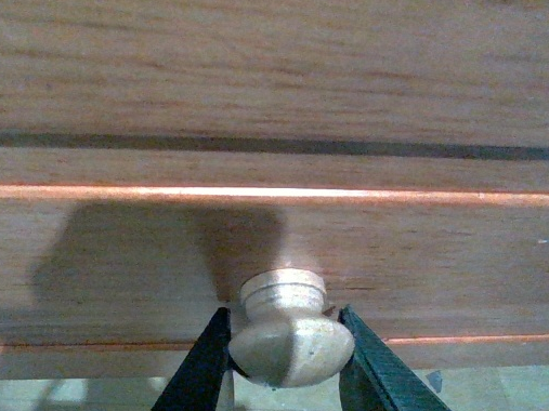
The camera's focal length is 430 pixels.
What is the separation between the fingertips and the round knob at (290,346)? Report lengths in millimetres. 27
